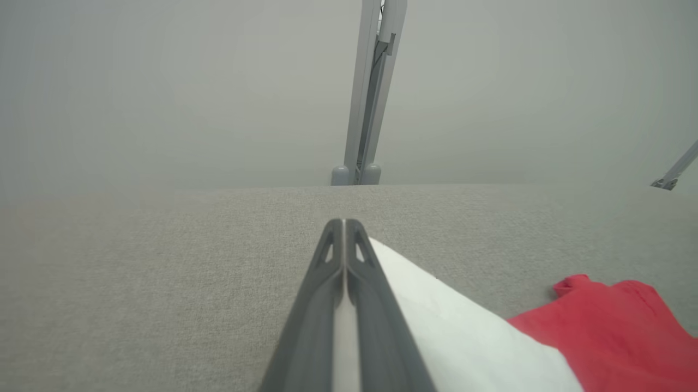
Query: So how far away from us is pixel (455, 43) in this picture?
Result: 47.7 cm
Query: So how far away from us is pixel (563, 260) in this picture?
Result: 24.0 cm
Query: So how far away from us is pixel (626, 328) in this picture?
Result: 15.9 cm
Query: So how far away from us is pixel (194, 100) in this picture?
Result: 46.0 cm
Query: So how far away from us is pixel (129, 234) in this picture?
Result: 22.1 cm
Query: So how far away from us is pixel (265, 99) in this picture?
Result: 48.0 cm
